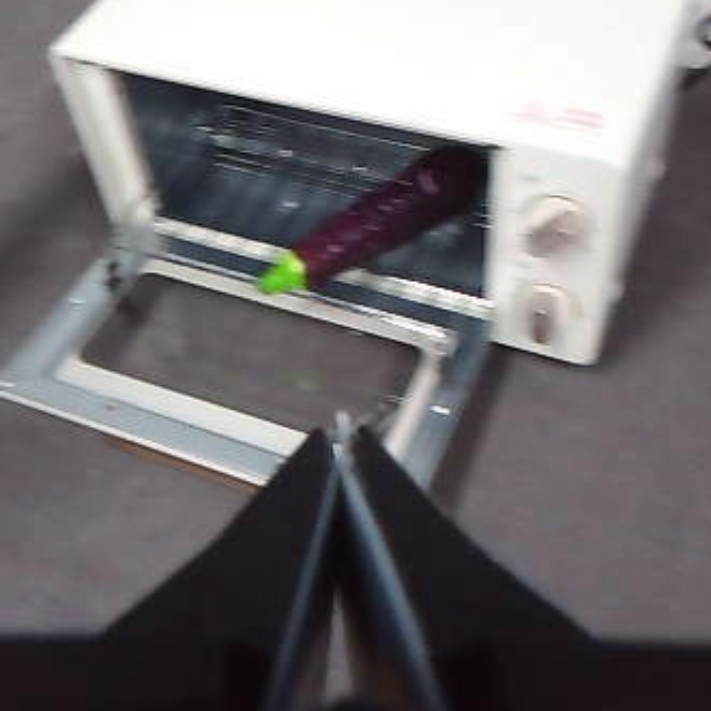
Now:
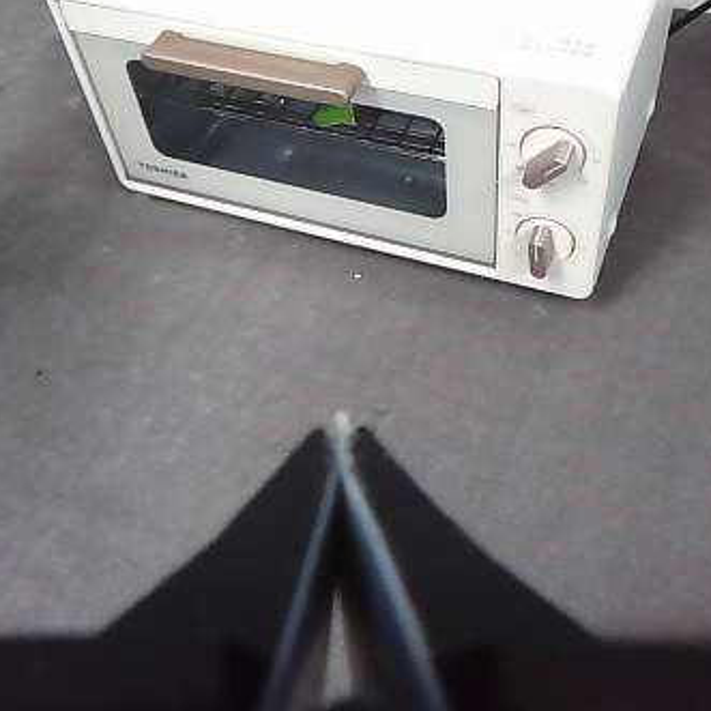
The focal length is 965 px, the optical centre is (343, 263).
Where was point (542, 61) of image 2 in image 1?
[546, 128]
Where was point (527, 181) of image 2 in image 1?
[530, 248]
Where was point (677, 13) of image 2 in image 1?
[684, 72]
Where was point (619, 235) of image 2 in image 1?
[623, 302]
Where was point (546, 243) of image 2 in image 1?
[549, 310]
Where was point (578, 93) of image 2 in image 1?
[583, 163]
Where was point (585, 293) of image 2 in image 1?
[588, 359]
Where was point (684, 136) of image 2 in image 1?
[687, 197]
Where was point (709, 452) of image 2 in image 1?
out of view
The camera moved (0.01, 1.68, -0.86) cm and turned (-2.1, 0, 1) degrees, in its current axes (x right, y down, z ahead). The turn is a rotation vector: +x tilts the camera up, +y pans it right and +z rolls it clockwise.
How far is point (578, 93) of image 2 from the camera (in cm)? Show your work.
In image 1: (583, 163)
Lens distortion: small
Without the rotation = (583, 163) rotated by (2.1, 0, -1) degrees = (582, 123)
Parallax in y = 123 − 93 = 30 px
Pixels from centre = 123 − 263 = -140 px
Depth = (focal length × move down − pixels from centre × move ahead) ÷ parallax = (965 × 1.68 − (-140) × (-0.86)) ÷ 30 = (1621.2 − 120.4) ÷ 30 = 1500.8 ÷ 30 = 50.0 cm
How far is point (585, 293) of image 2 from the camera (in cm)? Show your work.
In image 1: (588, 359)
Lens distortion: small
Without the rotation = (588, 359) rotated by (2.1, 0, -1) degrees = (589, 319)
Parallax in y = 319 − 293 = 26 px
Pixels from centre = 319 − 263 = 56 px
Depth = (focal length × move down − pixels from centre × move ahead) ÷ parallax = (965 × 1.68 − 56 × (-0.86)) ÷ 26 = (1621.2 − (-48.16)) ÷ 26 = 1669.36 ÷ 26 = 64.2 cm
